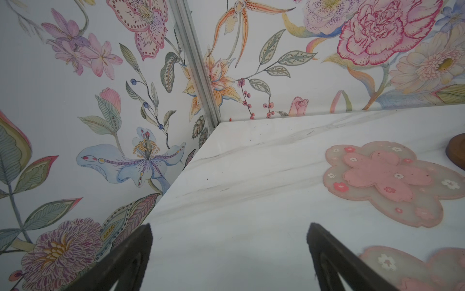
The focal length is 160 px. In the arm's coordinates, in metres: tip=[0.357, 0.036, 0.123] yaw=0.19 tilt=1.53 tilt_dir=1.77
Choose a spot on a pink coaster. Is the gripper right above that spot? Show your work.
Pink coaster: pixel (378, 173)
Going straight down, the gripper lands: below the image
Error right in the image ≈ 0.196 m
Error up in the image ≈ 0.128 m
Image right, in the arm's axes = (cos(yaw), sin(yaw)) = (cos(0.19), sin(0.19)) = (0.982, 0.189)
Image up, in the arm's axes = (-sin(yaw), cos(yaw)) = (-0.189, 0.982)
Move = error right * image right + error up * image up = 0.196 * (0.982, 0.189) + 0.128 * (-0.189, 0.982) = (0.168, 0.163) m
Goal = tip + move = (0.357, 0.036) + (0.168, 0.163) = (0.525, 0.199) m
Length of the move = sqrt(0.168^2 + 0.163^2) = 0.234 m
Lined up (within 0.02 m)? 0.234 >= 0.02, so no
